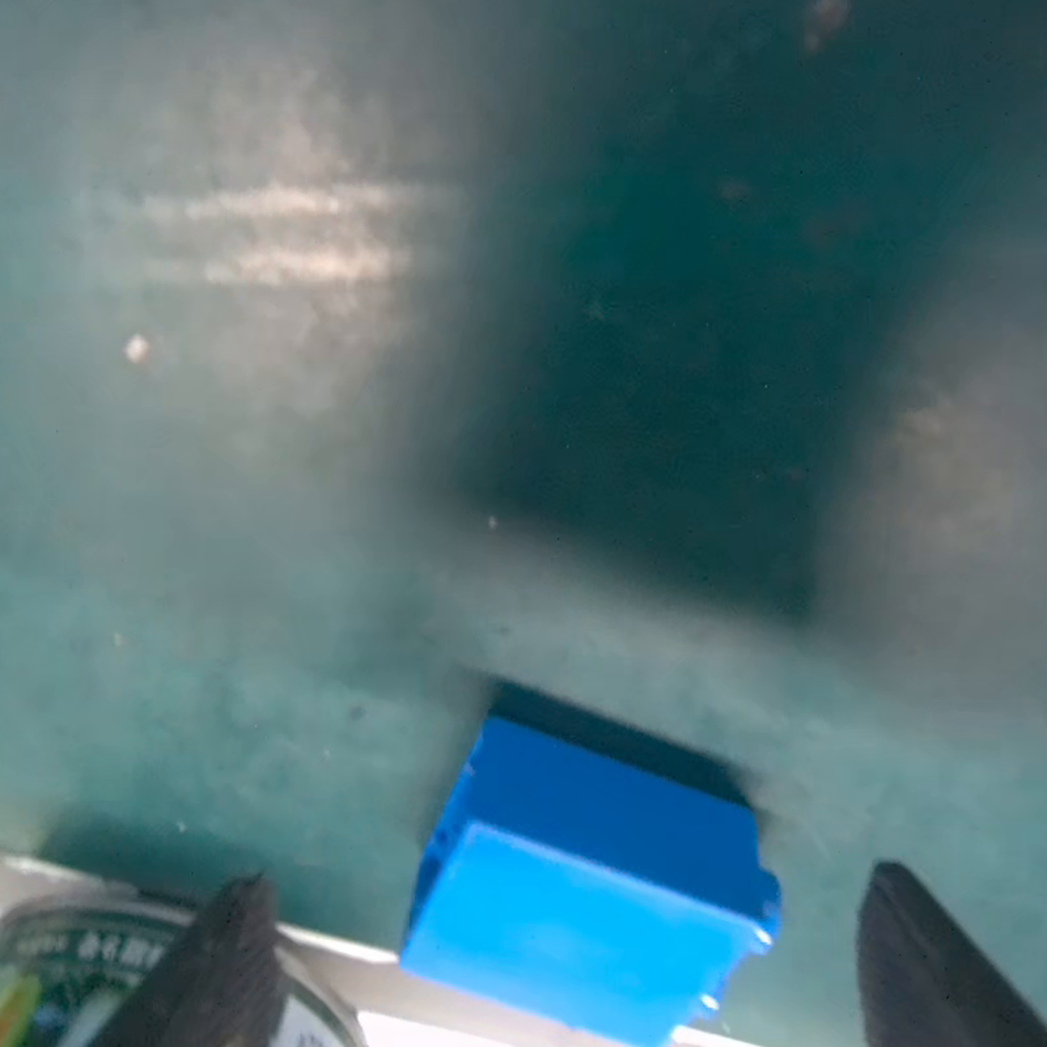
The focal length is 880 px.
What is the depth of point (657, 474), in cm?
9.6
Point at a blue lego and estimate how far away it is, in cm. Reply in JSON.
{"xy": [597, 901], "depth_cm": 10.8}
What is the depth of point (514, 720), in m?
0.117
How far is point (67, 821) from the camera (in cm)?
13.9
